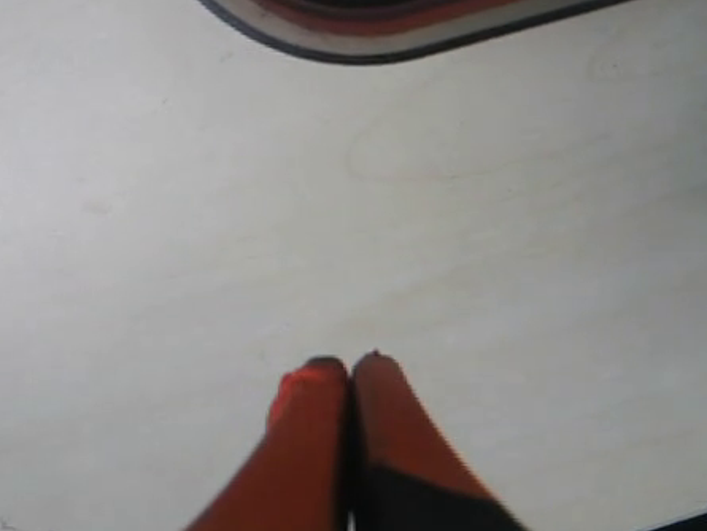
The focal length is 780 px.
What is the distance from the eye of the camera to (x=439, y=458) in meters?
0.088

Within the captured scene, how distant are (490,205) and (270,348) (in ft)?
0.250

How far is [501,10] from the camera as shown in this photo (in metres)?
0.151

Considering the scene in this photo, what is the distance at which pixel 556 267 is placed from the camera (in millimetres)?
224

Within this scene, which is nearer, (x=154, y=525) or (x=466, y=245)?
(x=466, y=245)

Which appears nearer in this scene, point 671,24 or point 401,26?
point 401,26

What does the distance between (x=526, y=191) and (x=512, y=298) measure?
31mm

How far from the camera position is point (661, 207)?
0.716 ft

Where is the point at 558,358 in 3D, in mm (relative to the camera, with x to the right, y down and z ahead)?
(60, 27, 232)

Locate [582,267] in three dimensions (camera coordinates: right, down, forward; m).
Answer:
(0.065, 0.001, 0.224)

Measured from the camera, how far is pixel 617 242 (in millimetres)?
221

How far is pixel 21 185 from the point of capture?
0.219 metres

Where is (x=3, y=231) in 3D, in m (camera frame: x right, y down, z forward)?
(-0.100, -0.010, 0.223)

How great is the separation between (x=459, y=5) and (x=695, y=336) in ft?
0.435

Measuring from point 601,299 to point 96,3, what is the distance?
16.2 cm

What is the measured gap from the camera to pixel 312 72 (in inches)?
8.25

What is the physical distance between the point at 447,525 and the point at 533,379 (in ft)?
0.538

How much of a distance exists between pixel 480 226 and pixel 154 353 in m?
0.102

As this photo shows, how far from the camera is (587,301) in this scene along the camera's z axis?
226 mm

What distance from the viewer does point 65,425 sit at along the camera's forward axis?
0.241 m

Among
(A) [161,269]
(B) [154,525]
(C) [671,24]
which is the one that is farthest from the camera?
(B) [154,525]

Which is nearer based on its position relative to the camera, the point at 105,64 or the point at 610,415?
the point at 105,64

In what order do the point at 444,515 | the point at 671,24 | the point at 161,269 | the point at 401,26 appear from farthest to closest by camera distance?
the point at 161,269, the point at 671,24, the point at 401,26, the point at 444,515
